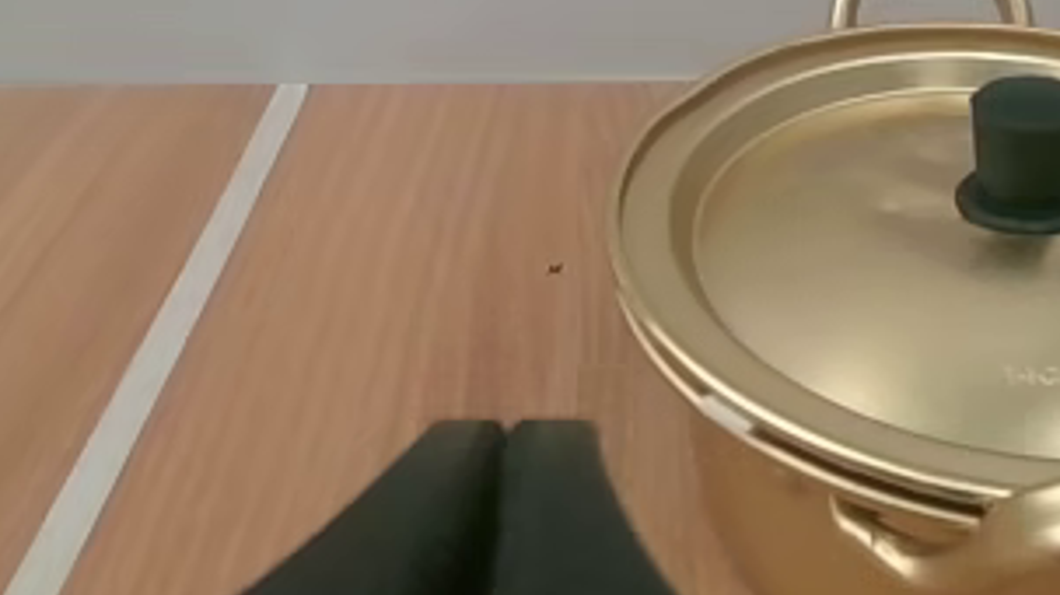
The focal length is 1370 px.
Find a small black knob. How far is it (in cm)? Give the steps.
Pixel: (1033, 120)
Endpoints: (1025, 78), (1025, 232)
Span in pixels = 232 - 78 = 154 px
Real span: about 3.1 cm
Depth = focal length * real span / span in pixels = 1370 * 3.1 / 154 = 27.6 cm
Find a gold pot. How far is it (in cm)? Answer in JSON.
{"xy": [1047, 330], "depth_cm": 24.6}
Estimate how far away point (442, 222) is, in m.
0.418
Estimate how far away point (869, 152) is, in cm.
30.8
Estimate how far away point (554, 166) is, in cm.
44.5
